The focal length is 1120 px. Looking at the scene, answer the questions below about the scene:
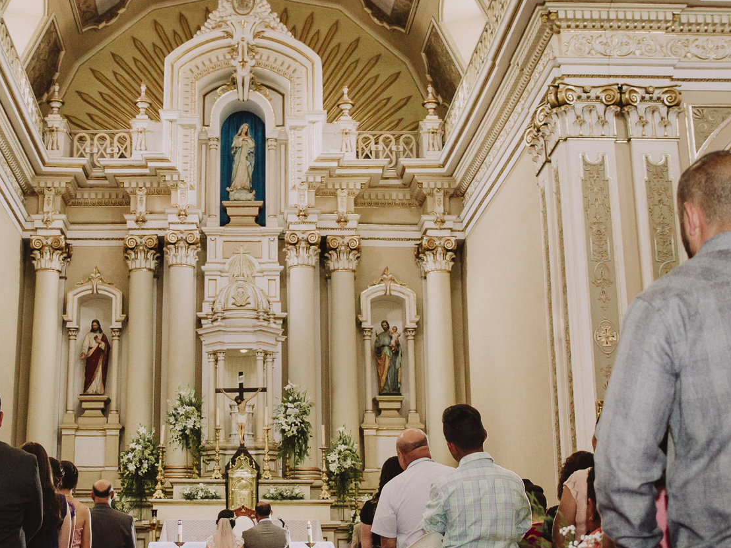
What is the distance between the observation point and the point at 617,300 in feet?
32.4

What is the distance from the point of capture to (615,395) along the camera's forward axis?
218cm

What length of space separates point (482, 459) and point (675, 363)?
2792mm

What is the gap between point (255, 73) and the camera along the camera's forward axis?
51.7 ft

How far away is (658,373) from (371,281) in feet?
44.6

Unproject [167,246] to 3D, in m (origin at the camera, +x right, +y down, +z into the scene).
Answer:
(-2.73, -0.38, 15.21)

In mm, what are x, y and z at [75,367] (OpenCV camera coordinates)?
(-3922, 1269, 14942)

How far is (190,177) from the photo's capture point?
50.4 feet

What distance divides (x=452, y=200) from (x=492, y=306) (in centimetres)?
270

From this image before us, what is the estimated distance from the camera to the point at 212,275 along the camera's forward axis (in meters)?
15.1

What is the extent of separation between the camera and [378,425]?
15.0 metres

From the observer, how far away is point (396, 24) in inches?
634

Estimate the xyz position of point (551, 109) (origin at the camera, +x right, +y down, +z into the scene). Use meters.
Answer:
(1.69, -1.52, 10.43)

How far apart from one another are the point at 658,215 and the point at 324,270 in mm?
6313

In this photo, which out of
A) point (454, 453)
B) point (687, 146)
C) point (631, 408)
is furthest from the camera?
point (687, 146)

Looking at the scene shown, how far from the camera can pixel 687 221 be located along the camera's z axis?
2.42 m

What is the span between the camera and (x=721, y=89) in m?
10.7

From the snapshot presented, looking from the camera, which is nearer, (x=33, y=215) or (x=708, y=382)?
(x=708, y=382)

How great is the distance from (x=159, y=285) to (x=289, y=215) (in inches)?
80.6

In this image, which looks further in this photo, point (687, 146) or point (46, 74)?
point (46, 74)

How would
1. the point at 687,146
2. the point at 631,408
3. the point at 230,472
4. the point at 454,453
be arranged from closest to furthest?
the point at 631,408 < the point at 454,453 < the point at 687,146 < the point at 230,472

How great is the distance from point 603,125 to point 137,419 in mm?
7483
